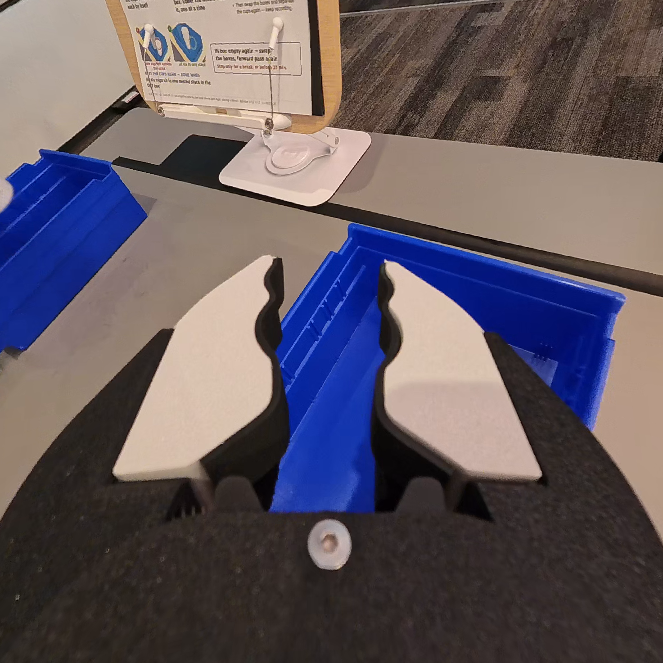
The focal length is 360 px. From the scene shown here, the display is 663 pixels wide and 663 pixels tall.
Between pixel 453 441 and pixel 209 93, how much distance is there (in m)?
0.485

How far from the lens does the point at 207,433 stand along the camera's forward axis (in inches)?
2.72

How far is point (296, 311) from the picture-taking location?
0.975 ft

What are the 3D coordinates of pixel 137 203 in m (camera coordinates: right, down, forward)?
(-0.311, -0.208, 0.562)

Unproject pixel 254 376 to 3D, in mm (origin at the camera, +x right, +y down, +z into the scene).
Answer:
(-17, 9, 80)

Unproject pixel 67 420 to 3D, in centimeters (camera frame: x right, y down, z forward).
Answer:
(-31.0, 10.1, 44.0)

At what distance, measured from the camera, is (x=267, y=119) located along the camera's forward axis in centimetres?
37.1

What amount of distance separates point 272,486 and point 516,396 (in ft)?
0.986

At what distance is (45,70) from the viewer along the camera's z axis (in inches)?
87.82

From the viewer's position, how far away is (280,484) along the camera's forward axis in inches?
13.32

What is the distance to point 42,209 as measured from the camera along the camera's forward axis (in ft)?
2.014

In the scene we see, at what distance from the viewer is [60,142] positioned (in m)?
2.441

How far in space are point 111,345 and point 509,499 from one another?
0.521m

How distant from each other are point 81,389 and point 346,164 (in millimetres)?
461

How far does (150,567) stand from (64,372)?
1.754 feet

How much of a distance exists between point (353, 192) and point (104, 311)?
38.7cm

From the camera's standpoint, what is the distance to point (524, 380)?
8.1 centimetres

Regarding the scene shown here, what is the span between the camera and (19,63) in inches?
83.42
